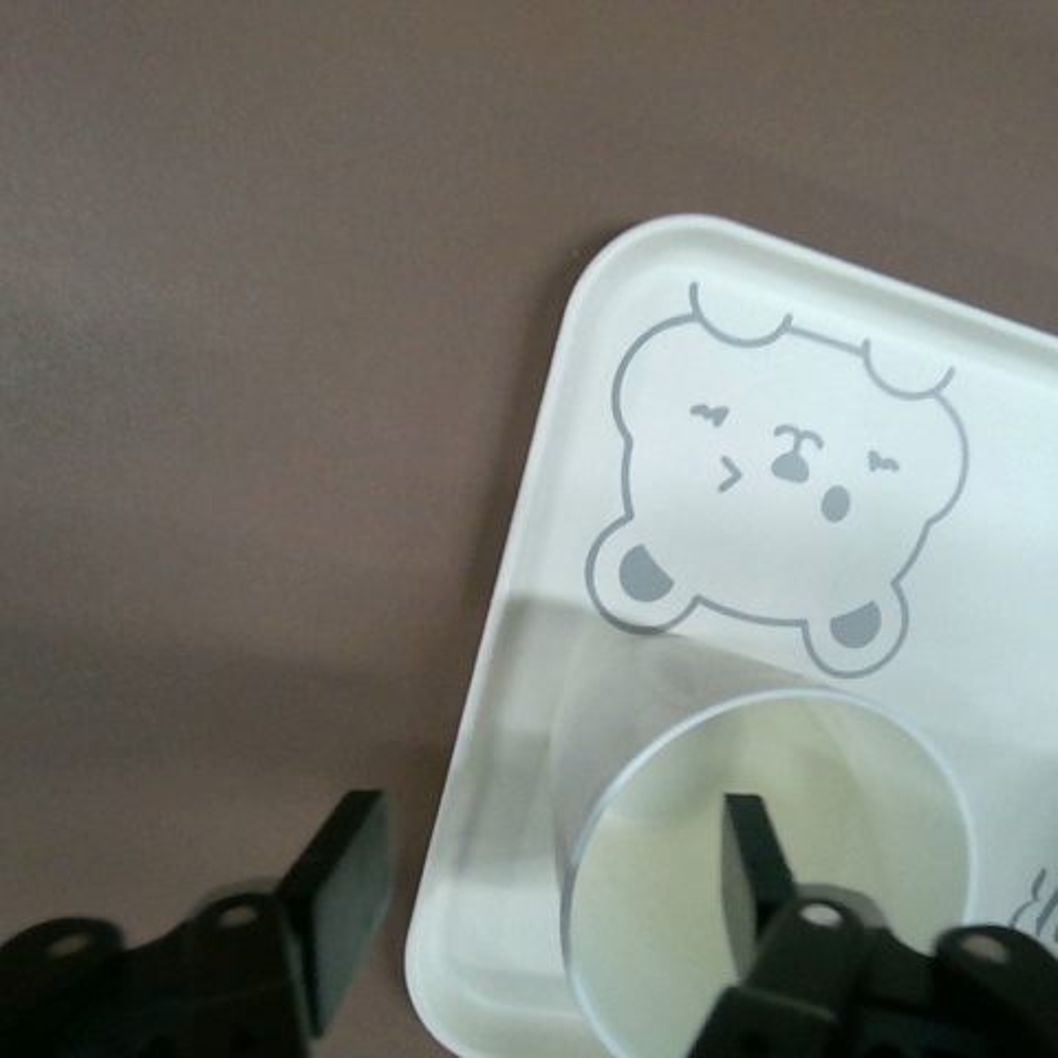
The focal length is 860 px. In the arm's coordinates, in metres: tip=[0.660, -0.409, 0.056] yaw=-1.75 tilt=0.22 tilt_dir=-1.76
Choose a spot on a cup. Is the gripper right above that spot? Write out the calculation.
Cup: pixel (664, 926)
Going straight down, the gripper lands at: (552, 861)
Gap right in the picture ≈ 0.034 m
Gap up in the picture ≈ -0.040 m
Picture right, in the arm's axes = (cos(yaw), sin(yaw)) = (cos(-1.75), sin(-1.75)) = (-0.178, -0.984)
Picture up, in the arm's axes = (-sin(yaw), cos(yaw)) = (0.984, -0.178)
Move = gap right × picture right + gap up × picture up = 0.034 × (-0.178, -0.984) + (-0.040) × (0.984, -0.178) = (-0.045, -0.026) m
Target = tip + move = (0.660, -0.409) + (-0.045, -0.026) = (0.615, -0.435) m
Distance to move = √((-0.045)² + (-0.026)²) = 0.052 m
Lined up (within 0.02 m)? 0.052 ≥ 0.02, so no
